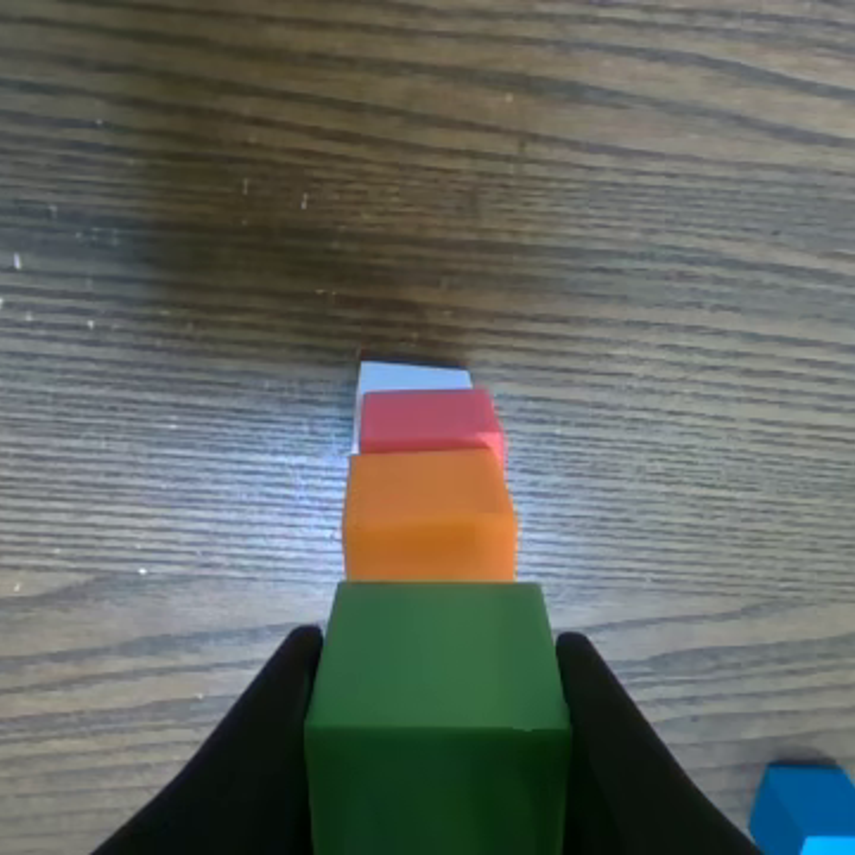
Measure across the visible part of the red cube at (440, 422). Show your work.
True span ≈ 2.6 cm
Edges: (361, 416), (500, 428)
Apparent span = √((500 − 361)² + (428 − 416)²) = 140 px
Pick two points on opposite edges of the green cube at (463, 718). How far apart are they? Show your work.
True span ≈ 2.6 cm
Edges: (307, 718), (566, 718)
Apparent span = 566 − 307 = 259 px
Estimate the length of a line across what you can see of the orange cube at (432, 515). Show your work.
True span ≈ 2.6 cm
Edges: (345, 515), (514, 515)
Apparent span = 514 − 345 = 169 px
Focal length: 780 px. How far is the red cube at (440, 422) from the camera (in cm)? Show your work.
Distance from the camera = focal length × true span / apparent span = 780 × 2.6 / 140 = 14.5 cm
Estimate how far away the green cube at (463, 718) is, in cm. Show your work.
Distance from the camera = focal length × true span / apparent span = 780 × 2.6 / 259 = 7.8 cm
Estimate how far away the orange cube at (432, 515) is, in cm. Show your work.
Distance from the camera = focal length × true span / apparent span = 780 × 2.6 / 169 = 12.0 cm
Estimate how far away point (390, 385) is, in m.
0.181
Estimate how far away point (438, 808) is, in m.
0.081
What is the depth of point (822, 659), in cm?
22.1
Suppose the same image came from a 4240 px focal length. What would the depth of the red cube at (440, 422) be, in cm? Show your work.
Distance from the camera = focal length × true span / apparent span = 4240 × 2.6 / 140 = 78.7 cm
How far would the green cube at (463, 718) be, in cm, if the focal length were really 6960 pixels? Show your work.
Distance from the camera = focal length × true span / apparent span = 6960 × 2.6 / 259 = 69.9 cm
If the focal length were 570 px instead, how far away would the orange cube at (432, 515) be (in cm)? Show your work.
Distance from the camera = focal length × true span / apparent span = 570 × 2.6 / 169 = 8.8 cm
